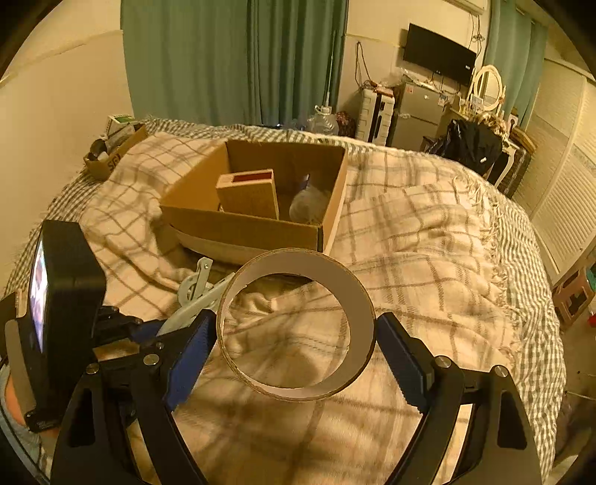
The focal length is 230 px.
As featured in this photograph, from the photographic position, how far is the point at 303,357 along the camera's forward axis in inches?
6.46

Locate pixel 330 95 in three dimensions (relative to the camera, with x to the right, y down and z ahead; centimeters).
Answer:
(32.9, -155.8, 193.1)

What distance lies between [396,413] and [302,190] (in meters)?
0.300

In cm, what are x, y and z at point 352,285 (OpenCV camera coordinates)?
(3.0, 2.0, 12.5)

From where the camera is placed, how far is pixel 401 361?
0.249ft

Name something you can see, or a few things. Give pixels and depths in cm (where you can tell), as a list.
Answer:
- cardboard box [257, 227]: 23.4 cm
- cardboard ring [298, 324]

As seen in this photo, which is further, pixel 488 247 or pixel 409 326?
pixel 488 247

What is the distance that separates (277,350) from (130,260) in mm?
225

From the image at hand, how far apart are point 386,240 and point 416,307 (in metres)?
0.118

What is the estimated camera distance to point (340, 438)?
106mm

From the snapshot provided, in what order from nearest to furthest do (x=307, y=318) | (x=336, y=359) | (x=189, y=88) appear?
(x=336, y=359), (x=307, y=318), (x=189, y=88)

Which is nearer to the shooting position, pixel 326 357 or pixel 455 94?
pixel 326 357

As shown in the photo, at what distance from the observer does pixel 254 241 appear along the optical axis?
0.826 feet

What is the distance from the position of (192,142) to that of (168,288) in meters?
0.372

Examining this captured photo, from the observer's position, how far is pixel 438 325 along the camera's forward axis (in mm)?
172

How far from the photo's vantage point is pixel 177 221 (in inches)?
10.58

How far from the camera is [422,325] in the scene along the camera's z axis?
0.173 metres

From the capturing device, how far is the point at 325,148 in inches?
13.06
